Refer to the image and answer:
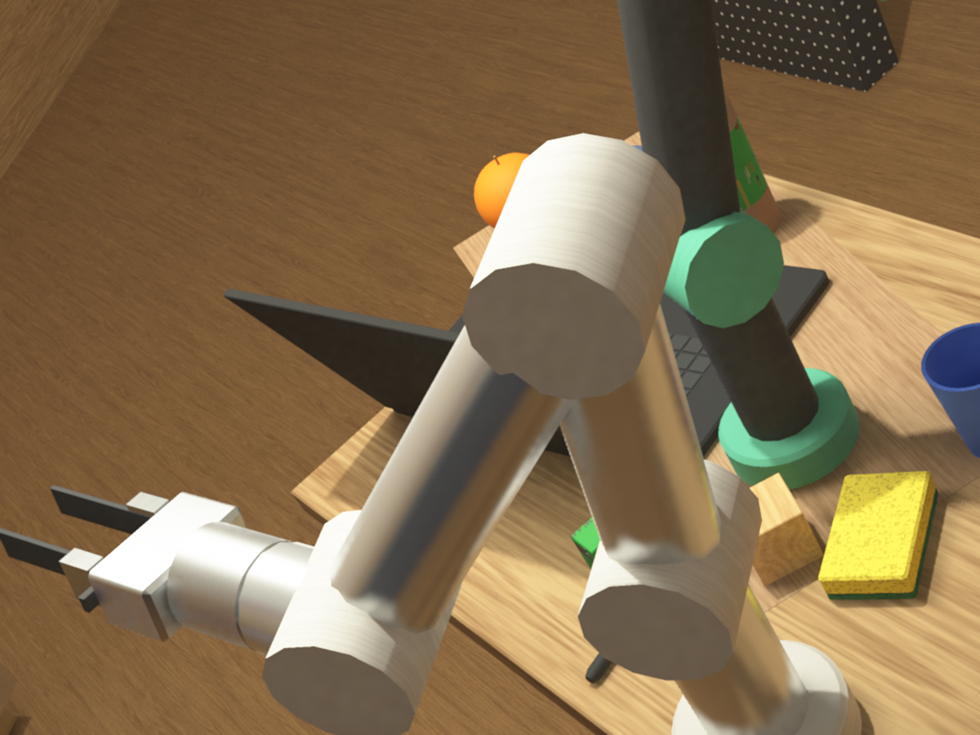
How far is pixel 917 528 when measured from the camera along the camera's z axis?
45.81 inches

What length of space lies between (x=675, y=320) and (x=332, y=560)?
57.4cm

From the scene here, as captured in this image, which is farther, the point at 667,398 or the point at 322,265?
the point at 322,265

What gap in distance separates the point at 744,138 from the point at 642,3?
0.42 meters

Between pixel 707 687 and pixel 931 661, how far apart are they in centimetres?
17.4

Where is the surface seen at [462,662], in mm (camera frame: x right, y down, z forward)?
(-41, 444, 2551)

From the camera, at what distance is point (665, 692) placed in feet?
3.90

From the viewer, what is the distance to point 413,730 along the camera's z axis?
2.49m

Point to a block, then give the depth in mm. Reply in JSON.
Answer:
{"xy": [781, 532], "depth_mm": 1193}

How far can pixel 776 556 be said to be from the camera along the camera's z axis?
1.20m

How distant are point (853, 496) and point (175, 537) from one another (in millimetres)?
478

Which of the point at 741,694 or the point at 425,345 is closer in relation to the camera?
the point at 741,694

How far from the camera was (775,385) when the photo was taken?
1237mm

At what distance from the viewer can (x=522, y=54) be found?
3.90m

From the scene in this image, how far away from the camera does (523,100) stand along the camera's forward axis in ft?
12.25

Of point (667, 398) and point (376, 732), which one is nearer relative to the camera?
point (667, 398)

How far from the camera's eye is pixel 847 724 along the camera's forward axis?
106.7 centimetres

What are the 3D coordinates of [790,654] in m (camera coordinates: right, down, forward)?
(0.198, 0.189, 1.118)
